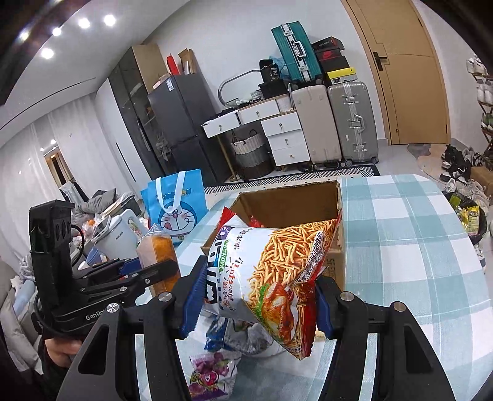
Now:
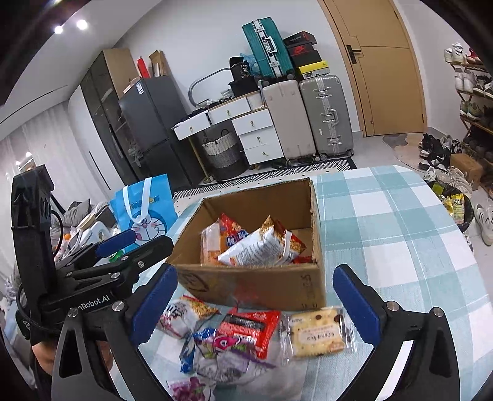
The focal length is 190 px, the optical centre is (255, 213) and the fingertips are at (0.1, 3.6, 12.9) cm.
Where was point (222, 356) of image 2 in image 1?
[253, 327]
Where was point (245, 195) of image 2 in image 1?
[277, 192]
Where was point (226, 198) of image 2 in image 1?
[261, 194]
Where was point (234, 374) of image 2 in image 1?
[261, 346]
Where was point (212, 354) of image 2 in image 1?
[242, 328]
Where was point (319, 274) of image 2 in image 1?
[344, 258]
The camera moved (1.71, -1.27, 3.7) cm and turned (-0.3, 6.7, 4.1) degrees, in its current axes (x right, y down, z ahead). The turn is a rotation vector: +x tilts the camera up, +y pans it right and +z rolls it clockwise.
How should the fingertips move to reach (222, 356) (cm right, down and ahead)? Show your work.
Same point in image 1: (253, 327)
Lens distortion: too large to triangulate
Estimated depth ≈ 13.5 cm
Right of the camera ≈ -3.1 cm
Down from the camera ≈ 13.1 cm
From the fingertips = (right, down, depth) − fingertips = (-3.1, 13.1, 13.5) − (0.1, 3.6, 12.9) = (-3.2, 9.5, 0.6) cm
Between the fingers? no
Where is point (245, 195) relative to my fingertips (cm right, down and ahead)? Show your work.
Same point in image 1: (277, 192)
Lens distortion: small
Without the rotation = (277, 192) rotated by (0.3, -6.7, -4.1) degrees = (253, 190)
Shift in x = 253 − 245 = 8 px, too small to triangulate
Estimated depth ≈ 32.1 cm
Right of the camera = (x − centre x) × depth ÷ focal length = (245 − 255) × 32.1 ÷ 190 = -1.7 cm
Down from the camera = (y − centre y) × depth ÷ focal length = (195 − 213) × 32.1 ÷ 190 = -3.0 cm
From the fingertips = (right, down, depth) − fingertips = (-1.7, -3.0, 32.1) − (0.1, 3.6, 12.9) = (-1.8, -6.6, 19.2) cm
Between the fingers? no
